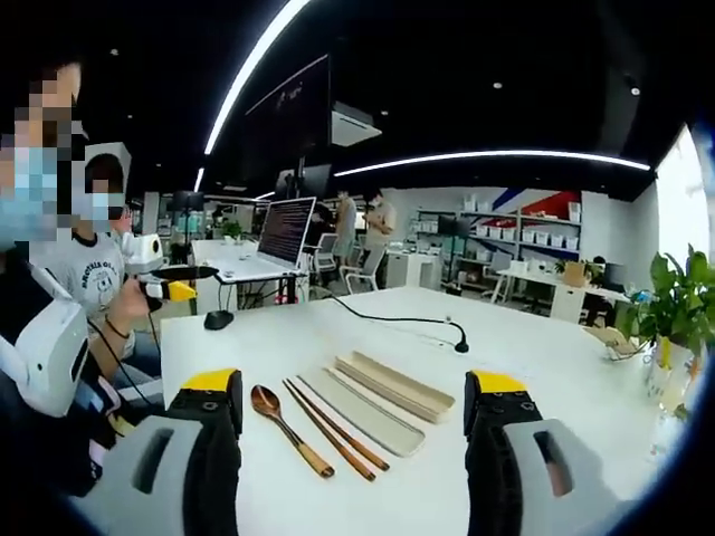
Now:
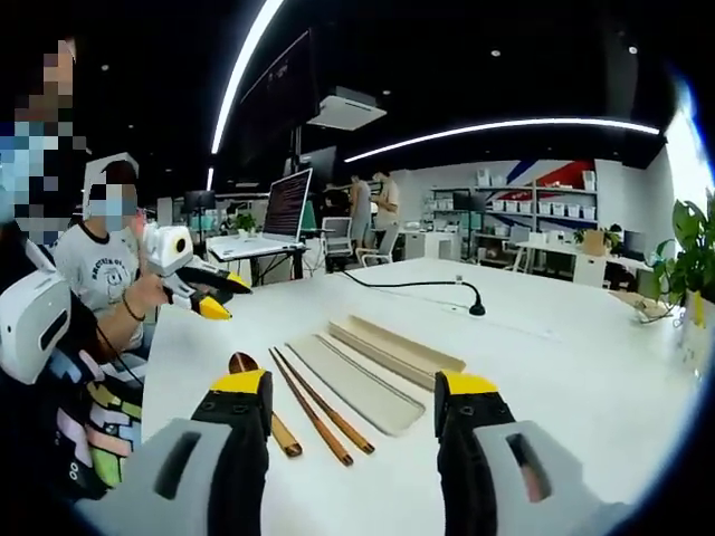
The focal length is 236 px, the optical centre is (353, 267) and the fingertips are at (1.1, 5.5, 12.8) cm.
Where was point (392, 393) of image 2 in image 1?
[397, 423]
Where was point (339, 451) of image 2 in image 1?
[363, 470]
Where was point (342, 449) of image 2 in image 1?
[366, 468]
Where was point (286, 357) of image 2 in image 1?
[300, 389]
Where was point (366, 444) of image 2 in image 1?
[383, 463]
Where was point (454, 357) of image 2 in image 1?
[444, 393]
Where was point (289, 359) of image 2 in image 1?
[304, 391]
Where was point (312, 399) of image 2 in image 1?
[331, 428]
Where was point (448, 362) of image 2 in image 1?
[440, 398]
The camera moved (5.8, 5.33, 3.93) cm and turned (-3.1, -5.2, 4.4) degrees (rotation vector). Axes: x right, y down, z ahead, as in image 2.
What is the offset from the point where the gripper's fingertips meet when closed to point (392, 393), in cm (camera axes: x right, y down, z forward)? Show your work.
In image 1: (397, 423)
Lens distortion: too large to triangulate
Depth by eye ≈ 24.1 cm
Right of the camera ≈ 4.5 cm
Down from the camera ≈ 14.5 cm
From the fingertips = (right, down, depth) - fingertips = (4.5, 14.5, 24.1) - (1.1, 5.5, 12.8) = (3.4, 9.0, 11.3) cm
Would closing now pinch that exact spot? no
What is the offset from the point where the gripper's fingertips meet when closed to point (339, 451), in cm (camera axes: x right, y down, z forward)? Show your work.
In image 1: (363, 470)
Lens distortion: too large to triangulate
Depth by eye ≈ 15.6 cm
Right of the camera ≈ -1.3 cm
Down from the camera ≈ 15.8 cm
From the fingertips = (right, down, depth) - fingertips = (-1.3, 15.8, 15.6) - (1.1, 5.5, 12.8) = (-2.4, 10.3, 2.8) cm
Would closing now pinch that exact spot? no
